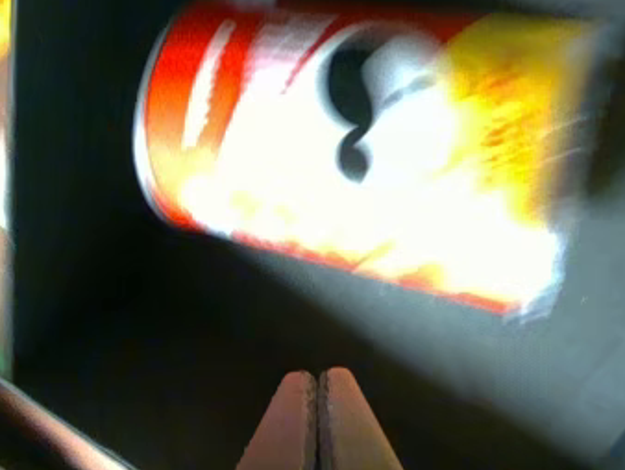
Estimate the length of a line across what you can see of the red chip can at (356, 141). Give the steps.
Real size ≈ 6.0 cm
Opposite edges: (335, 264), (380, 7)
Apparent size = √((380 − 335)² + (264 − 7)²) = 261 px
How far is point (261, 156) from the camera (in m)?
0.135
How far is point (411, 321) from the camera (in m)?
0.218
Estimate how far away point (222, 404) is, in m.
0.226
